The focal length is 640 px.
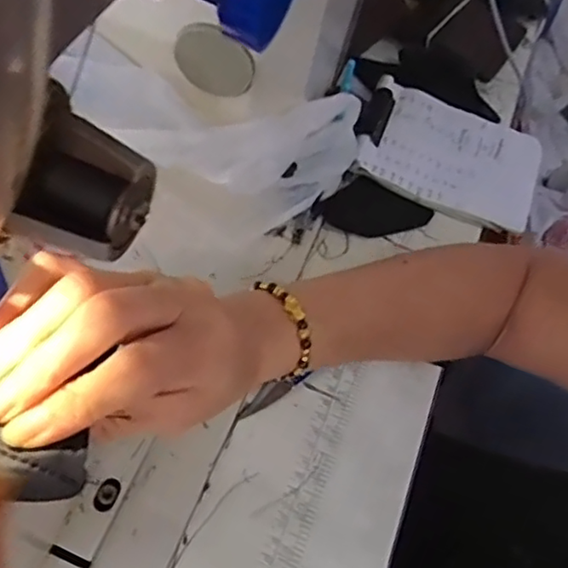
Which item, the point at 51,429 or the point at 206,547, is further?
the point at 206,547

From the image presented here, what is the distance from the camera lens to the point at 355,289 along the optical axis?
1.160 ft

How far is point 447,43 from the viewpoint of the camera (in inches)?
21.68

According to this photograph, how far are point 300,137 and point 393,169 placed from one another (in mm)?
109

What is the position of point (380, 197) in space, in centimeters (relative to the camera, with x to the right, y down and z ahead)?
(7.6, -6.8, 50.1)

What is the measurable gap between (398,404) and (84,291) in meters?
0.262

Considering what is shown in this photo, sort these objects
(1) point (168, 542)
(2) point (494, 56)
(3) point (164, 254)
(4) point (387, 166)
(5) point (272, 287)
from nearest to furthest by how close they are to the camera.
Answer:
1. (5) point (272, 287)
2. (1) point (168, 542)
3. (3) point (164, 254)
4. (4) point (387, 166)
5. (2) point (494, 56)

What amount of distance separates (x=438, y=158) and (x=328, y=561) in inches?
12.22

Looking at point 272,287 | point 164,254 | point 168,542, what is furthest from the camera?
point 164,254

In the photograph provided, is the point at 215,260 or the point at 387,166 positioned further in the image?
the point at 387,166

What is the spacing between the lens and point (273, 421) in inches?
15.93

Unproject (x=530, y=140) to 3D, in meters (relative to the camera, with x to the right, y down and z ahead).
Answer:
(0.198, -0.115, 0.509)

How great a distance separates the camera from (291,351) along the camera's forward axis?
0.309 m

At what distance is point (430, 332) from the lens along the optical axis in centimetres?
38.0

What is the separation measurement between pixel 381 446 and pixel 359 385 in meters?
0.041

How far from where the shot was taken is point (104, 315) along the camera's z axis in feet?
0.647

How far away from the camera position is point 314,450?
1.300 ft

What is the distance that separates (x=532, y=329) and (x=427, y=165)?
171 millimetres

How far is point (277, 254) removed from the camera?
460 mm

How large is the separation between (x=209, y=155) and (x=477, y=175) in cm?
22.5

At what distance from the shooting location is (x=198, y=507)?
0.376 metres

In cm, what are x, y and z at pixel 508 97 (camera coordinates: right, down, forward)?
(20.3, -16.8, 57.1)

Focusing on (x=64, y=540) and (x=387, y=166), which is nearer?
(x=64, y=540)
